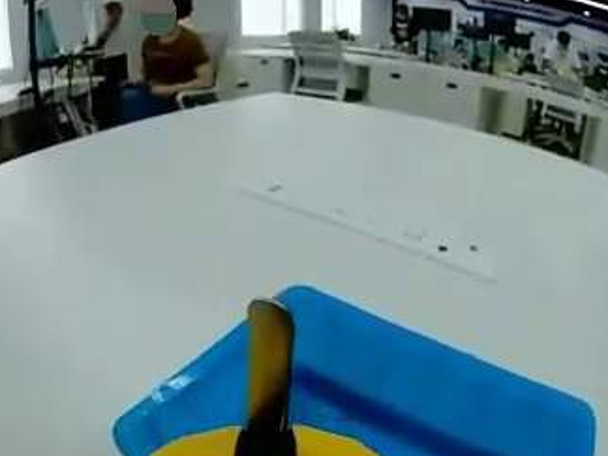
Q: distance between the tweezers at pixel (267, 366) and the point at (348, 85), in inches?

107.4 inches

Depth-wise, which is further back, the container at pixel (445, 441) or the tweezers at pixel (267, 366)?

The container is farther.

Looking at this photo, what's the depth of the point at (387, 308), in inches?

I'd estimate 10.8 inches.

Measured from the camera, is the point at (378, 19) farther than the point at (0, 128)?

yes

